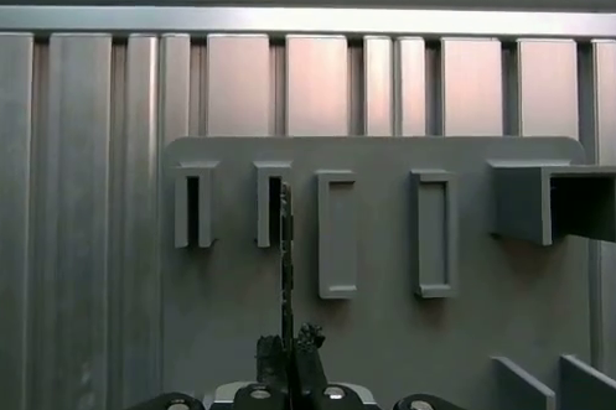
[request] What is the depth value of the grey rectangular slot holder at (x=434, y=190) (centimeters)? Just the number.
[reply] 23.0
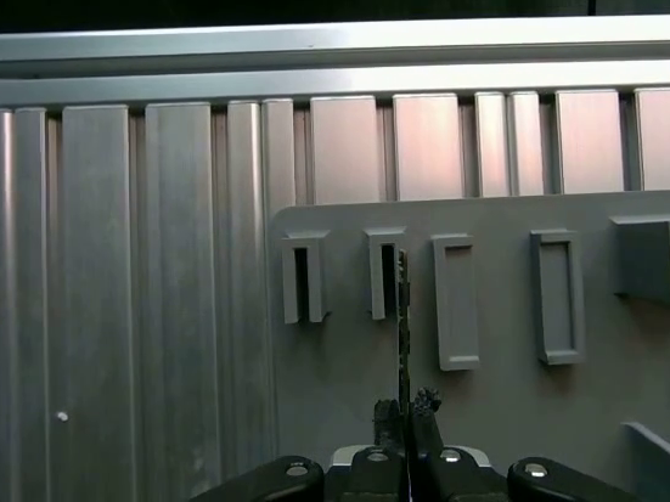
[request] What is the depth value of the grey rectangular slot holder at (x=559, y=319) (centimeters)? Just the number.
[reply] 21.3
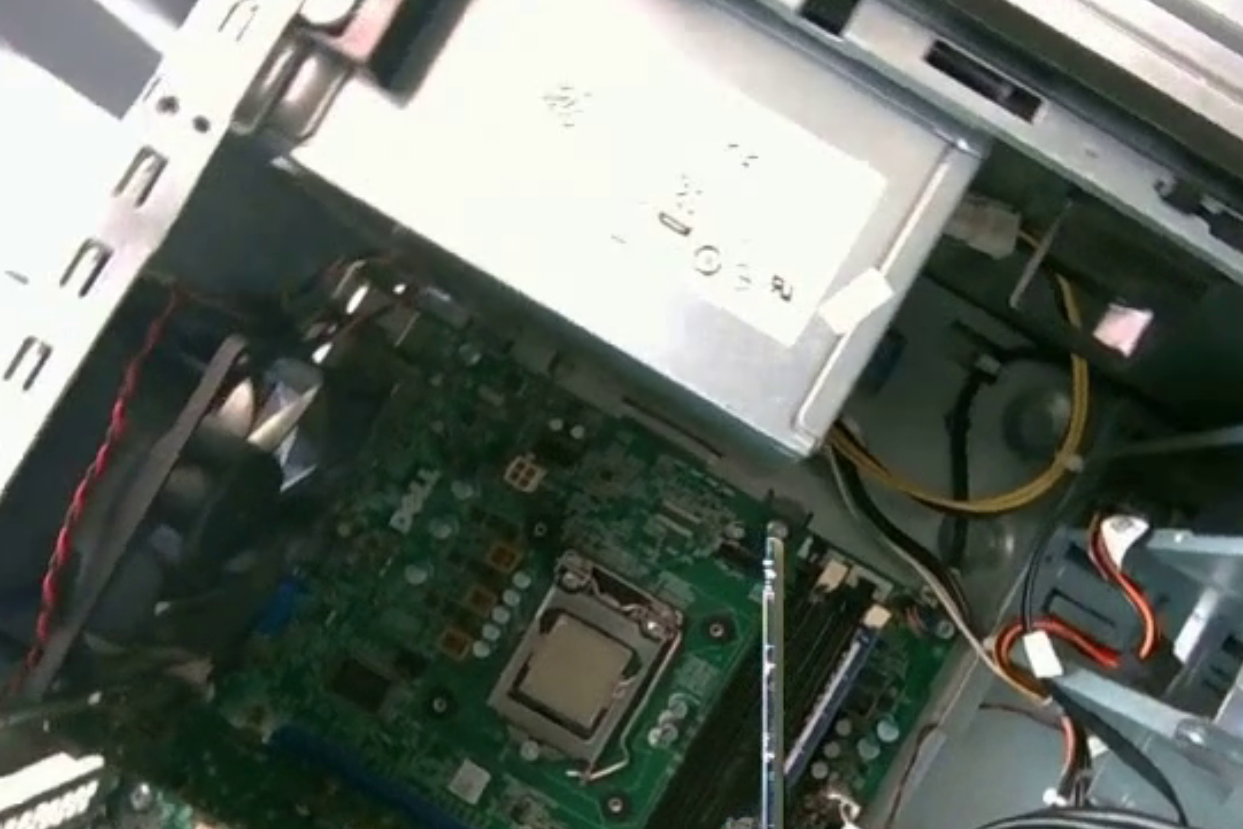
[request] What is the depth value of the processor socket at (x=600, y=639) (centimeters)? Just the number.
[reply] 33.3
